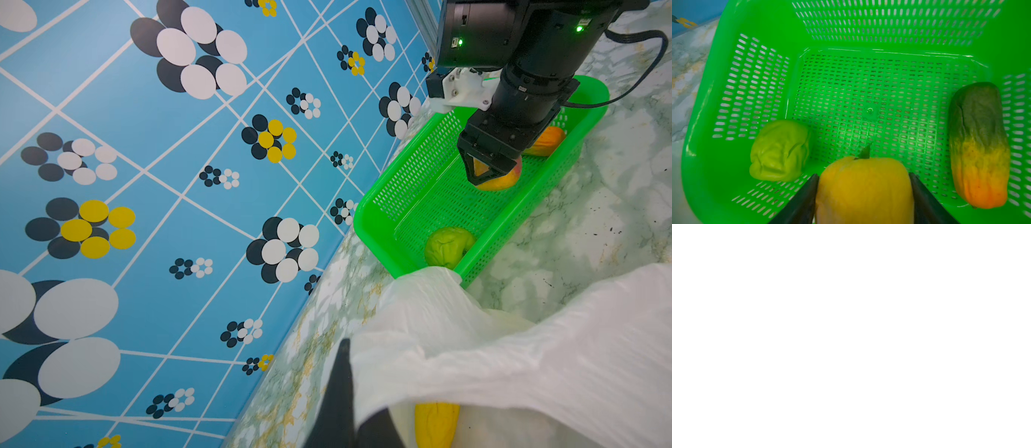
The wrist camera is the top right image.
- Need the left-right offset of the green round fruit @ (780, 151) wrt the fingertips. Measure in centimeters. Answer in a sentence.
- The TCP must translate sideways to align with the green round fruit @ (780, 151), by 8.9 centimeters left.
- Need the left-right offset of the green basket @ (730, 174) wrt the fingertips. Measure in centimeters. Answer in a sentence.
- The TCP must translate sideways to align with the green basket @ (730, 174), by 16.5 centimeters left.
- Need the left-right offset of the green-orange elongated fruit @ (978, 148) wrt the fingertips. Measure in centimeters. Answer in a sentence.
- The TCP must translate sideways to align with the green-orange elongated fruit @ (978, 148), by 11.5 centimeters right.
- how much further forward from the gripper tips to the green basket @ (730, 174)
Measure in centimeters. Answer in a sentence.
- Along where the gripper points, the separation between its tips and the green basket @ (730, 174) is 4.6 centimeters.
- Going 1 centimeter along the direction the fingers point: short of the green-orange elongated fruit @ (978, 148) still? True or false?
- True
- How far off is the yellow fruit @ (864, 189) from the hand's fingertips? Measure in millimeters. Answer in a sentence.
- Distance from the claw tips to the yellow fruit @ (864, 189) is estimated at 28 millimeters.
